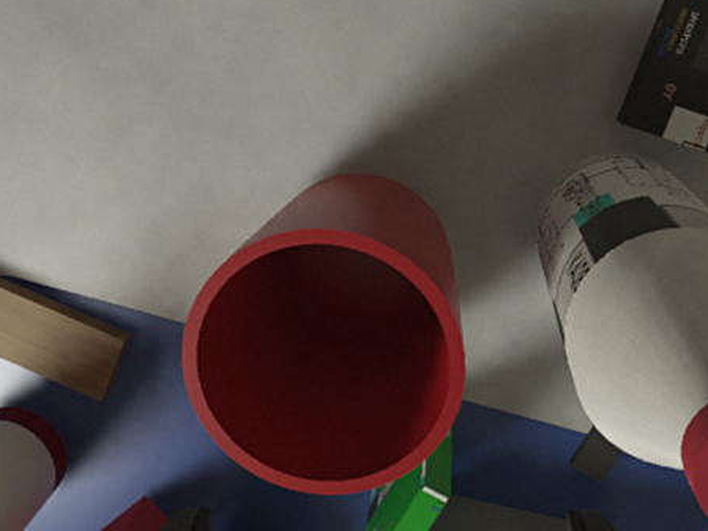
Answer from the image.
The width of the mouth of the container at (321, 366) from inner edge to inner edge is 8.6 cm.
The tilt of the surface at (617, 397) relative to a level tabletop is 64 deg.
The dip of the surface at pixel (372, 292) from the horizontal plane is 0 deg.
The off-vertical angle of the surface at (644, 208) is 0 deg.
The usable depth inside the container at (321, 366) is 11.8 cm.
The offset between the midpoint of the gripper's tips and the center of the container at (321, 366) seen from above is 4.2 cm.
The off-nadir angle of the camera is 18 deg.
